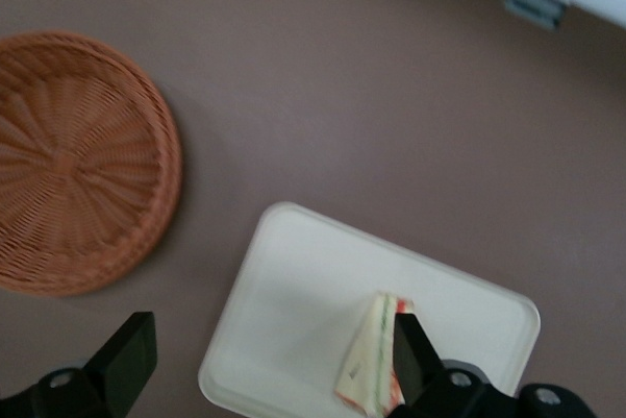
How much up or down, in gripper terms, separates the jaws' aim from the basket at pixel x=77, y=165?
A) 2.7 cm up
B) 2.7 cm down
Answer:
A
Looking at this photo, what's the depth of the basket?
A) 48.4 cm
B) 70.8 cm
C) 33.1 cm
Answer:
A
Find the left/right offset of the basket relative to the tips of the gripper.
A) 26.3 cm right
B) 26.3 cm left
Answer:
B
